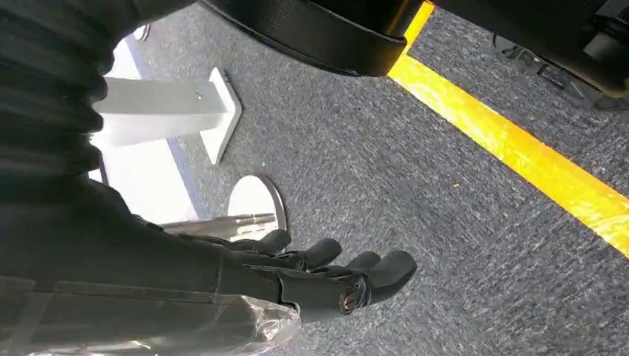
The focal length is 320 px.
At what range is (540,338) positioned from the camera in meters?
0.496

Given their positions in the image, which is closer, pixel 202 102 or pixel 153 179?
pixel 202 102

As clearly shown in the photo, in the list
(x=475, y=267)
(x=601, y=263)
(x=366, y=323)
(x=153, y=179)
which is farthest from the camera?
(x=153, y=179)

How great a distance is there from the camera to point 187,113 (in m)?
1.018

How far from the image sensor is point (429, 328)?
636 millimetres

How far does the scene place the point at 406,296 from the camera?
26.30 inches

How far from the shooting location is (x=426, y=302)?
2.083ft

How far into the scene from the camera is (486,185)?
53.7 centimetres

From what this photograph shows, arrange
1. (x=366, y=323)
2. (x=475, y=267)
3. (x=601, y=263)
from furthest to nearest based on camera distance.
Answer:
1. (x=366, y=323)
2. (x=475, y=267)
3. (x=601, y=263)

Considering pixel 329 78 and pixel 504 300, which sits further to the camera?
pixel 329 78

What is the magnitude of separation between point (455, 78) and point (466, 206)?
22.6cm

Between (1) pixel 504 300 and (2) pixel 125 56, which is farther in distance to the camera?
(2) pixel 125 56

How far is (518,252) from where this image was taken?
0.508 metres

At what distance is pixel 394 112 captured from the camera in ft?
2.153

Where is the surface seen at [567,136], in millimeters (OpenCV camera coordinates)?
(357, -61, 450)

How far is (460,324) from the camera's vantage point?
0.588 m

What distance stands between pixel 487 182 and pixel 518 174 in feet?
0.158

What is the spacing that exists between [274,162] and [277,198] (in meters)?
0.108

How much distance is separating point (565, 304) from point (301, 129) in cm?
65.3

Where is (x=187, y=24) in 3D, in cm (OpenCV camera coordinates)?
(-53.7, -65.4, 134.1)

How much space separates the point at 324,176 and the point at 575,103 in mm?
516

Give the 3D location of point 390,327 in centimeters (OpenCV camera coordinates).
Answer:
(16.7, 32.6, 70.6)

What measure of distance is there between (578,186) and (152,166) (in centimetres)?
174.3
